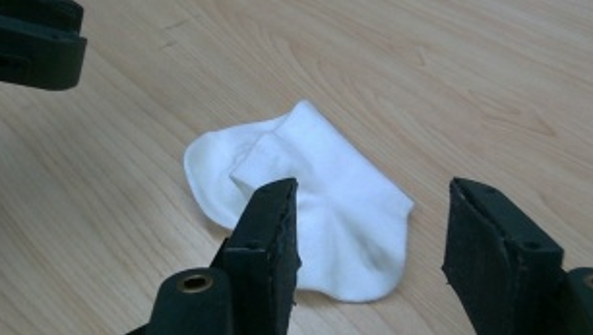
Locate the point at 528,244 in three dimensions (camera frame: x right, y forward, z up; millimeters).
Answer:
(40, 68, -13)

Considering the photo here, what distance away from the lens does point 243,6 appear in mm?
354

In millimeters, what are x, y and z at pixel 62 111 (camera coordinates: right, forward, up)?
(-144, 279, 35)

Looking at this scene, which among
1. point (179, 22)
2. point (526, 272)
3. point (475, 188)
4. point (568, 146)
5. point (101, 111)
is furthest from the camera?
point (179, 22)

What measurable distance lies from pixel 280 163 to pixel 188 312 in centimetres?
13.5

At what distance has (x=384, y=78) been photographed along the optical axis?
0.283 m

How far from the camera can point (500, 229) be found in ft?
0.243

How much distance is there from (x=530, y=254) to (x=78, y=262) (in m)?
0.200

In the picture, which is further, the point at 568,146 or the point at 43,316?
the point at 568,146

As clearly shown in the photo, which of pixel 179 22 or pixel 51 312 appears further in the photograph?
pixel 179 22

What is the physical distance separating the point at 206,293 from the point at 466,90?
0.251 meters

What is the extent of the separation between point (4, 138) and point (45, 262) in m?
0.101

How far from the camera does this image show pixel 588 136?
0.779ft

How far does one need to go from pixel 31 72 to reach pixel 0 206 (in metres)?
0.092

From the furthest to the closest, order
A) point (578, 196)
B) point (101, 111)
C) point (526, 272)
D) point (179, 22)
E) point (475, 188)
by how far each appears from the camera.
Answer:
point (179, 22), point (101, 111), point (578, 196), point (475, 188), point (526, 272)

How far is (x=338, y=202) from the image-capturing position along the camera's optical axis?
0.646ft

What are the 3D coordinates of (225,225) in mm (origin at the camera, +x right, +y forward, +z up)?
(-33, 204, -28)

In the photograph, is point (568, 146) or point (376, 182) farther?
point (568, 146)

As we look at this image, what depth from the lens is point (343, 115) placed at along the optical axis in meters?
0.261

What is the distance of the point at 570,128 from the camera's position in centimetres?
24.2

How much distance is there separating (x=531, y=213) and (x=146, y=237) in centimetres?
19.4

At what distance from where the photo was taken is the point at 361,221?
19.0 centimetres

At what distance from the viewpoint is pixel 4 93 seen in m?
0.294
